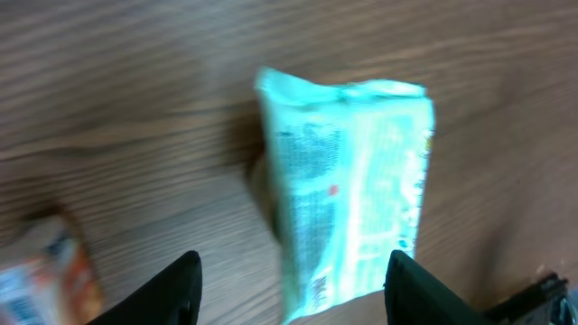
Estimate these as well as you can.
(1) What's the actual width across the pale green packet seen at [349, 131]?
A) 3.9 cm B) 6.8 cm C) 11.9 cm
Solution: B)
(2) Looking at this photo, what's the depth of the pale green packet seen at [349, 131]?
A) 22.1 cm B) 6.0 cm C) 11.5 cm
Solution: C)
